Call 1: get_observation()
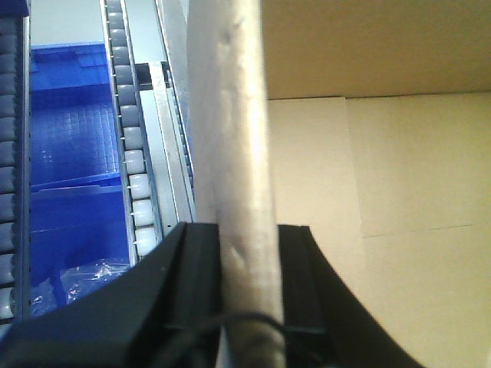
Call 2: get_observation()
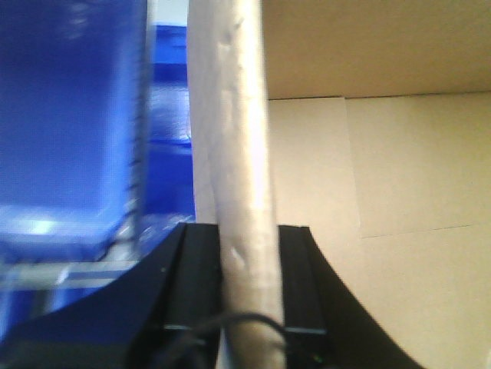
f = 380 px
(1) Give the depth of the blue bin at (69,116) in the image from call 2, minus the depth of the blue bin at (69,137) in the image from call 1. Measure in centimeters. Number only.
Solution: -43.6
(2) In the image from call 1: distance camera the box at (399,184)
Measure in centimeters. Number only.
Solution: 35.5
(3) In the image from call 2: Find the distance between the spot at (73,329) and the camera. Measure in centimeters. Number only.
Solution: 6.2
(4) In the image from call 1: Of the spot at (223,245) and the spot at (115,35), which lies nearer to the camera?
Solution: spot at (223,245)
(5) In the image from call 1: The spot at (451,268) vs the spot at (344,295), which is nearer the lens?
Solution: spot at (344,295)
